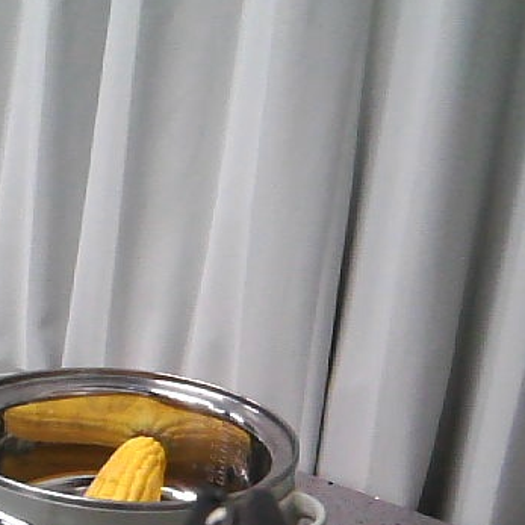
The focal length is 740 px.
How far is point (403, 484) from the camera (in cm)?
75.7
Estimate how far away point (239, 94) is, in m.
0.78
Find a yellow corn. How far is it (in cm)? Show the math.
Location: (132, 475)
Endpoints: (103, 465), (163, 471)
Span in pixels = sqrt((163 - 103)^2 + (471 - 465)^2) = 60 px
Real span ≈ 4.2 cm
Depth = focal length * real span / span in pixels = 740 * 4.2 / 60 = 51.8 cm
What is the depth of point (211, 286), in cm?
82.9
